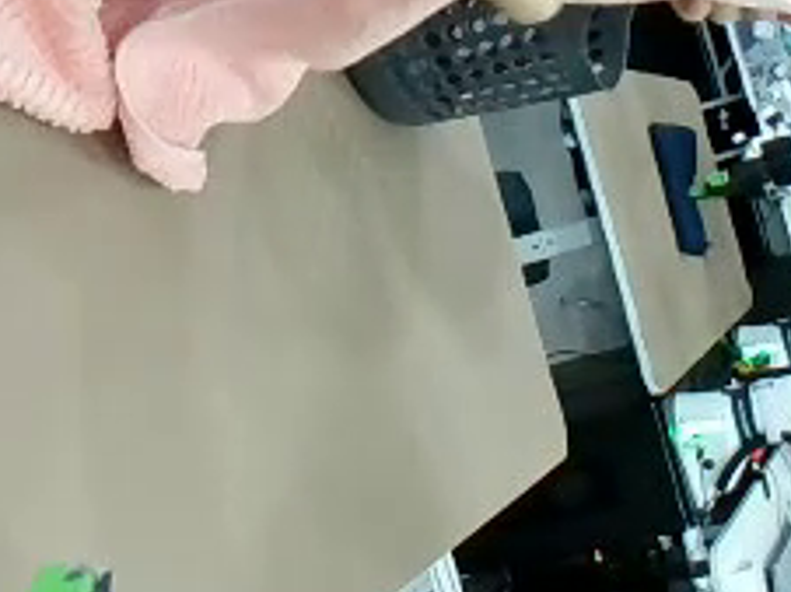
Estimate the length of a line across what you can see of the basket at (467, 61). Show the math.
Actual size ≈ 23.3 cm
Edges: (351, 79), (627, 29)
Apparent size = √((627 - 351)² + (79 - 29)²) = 280 px
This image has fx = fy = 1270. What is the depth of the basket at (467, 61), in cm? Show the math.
Distance from the camera = focal length · actual size / apparent size = 1270 · 23.3 / 280 = 105.7 cm
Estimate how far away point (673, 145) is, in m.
2.739
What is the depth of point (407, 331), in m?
1.025
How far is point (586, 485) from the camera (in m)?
2.245
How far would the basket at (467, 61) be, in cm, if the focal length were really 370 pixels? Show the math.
Distance from the camera = focal length · actual size / apparent size = 370 · 23.3 / 280 = 30.8 cm
